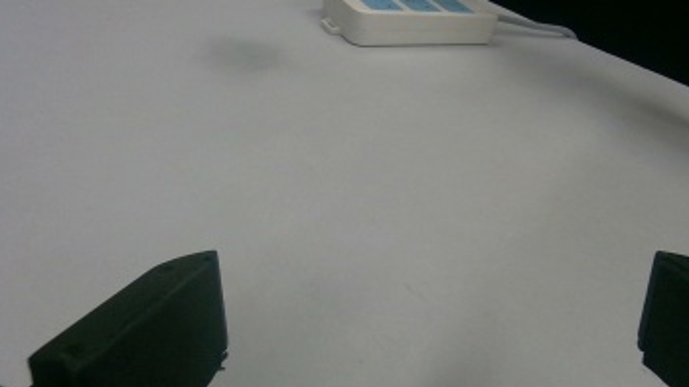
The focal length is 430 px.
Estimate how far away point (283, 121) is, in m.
0.259
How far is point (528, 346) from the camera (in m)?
0.183
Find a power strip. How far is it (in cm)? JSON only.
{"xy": [374, 22], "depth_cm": 35.1}
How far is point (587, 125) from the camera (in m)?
0.352
